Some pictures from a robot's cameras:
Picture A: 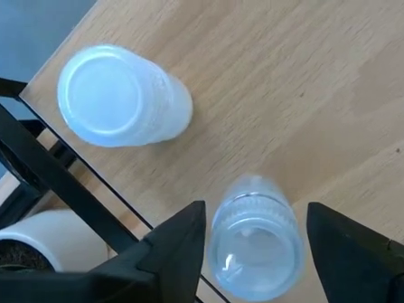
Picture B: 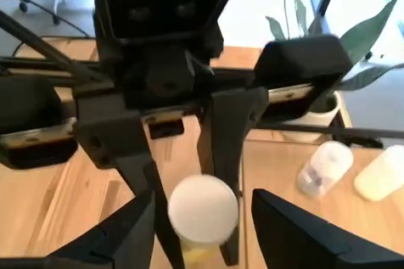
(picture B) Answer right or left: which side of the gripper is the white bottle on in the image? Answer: Right
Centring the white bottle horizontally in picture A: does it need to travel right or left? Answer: Right
